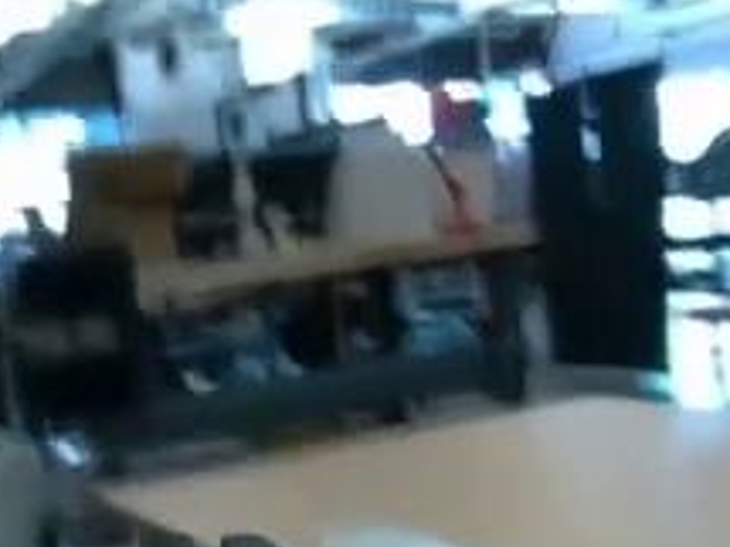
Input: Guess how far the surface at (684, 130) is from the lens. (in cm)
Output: 620.8
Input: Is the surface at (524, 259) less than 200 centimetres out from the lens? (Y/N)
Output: N.
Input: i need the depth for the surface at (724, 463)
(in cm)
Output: 113.1
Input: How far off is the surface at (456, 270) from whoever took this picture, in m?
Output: 2.920
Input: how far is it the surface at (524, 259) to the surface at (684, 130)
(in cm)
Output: 360.1
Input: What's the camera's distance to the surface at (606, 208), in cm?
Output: 572.6
